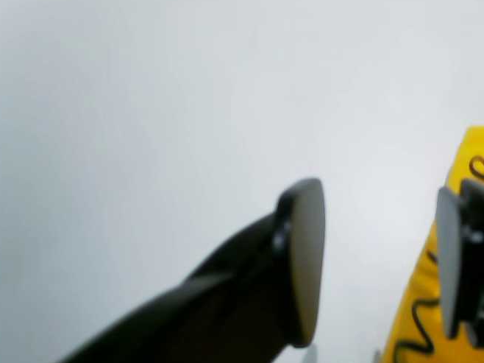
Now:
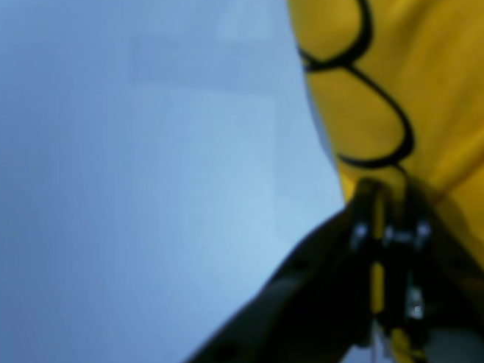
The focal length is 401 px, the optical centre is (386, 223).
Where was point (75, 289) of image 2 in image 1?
out of view
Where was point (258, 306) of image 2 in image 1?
on the gripper
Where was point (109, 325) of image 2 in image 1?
out of view
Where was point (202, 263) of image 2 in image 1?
out of view
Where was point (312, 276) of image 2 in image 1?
on the gripper
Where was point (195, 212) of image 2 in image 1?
out of view
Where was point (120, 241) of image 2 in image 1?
out of view
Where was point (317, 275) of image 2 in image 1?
on the gripper
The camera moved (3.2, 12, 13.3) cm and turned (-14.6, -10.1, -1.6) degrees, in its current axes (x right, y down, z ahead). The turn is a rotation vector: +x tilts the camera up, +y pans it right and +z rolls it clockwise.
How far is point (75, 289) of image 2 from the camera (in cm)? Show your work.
Same point in image 1: out of view, so can't triangulate
Depth by eye ≈ 13.0 cm
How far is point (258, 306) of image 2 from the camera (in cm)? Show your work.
Same point in image 1: it moves with the camera, so can't triangulate
Depth by eye ≈ 7.3 cm
